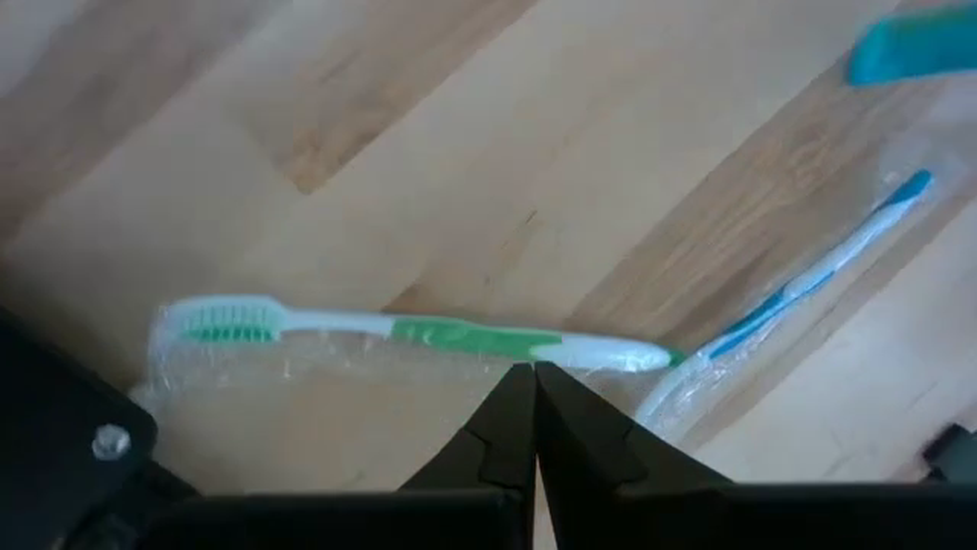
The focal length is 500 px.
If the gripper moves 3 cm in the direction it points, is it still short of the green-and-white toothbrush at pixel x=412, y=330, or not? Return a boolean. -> true
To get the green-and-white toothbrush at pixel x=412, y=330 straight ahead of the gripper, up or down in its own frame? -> down
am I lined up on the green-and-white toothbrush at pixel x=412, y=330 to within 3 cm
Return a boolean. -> false
